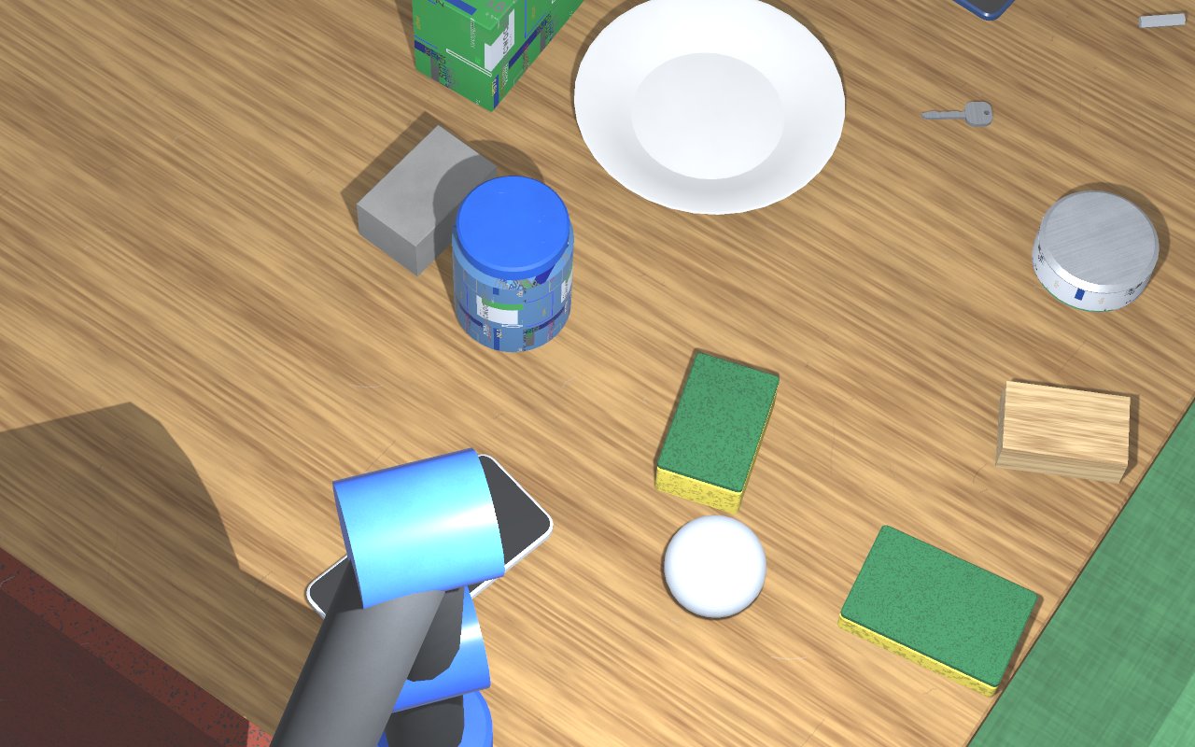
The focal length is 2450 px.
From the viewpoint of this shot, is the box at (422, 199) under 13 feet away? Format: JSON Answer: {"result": true}
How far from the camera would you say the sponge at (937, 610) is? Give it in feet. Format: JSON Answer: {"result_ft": 5.2}
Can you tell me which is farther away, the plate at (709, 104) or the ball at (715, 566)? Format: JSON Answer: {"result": "plate"}
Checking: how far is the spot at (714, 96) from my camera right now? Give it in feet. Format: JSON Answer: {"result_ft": 5.9}
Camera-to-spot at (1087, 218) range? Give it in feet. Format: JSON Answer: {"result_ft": 5.7}
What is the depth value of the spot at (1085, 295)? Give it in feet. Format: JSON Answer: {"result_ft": 5.6}
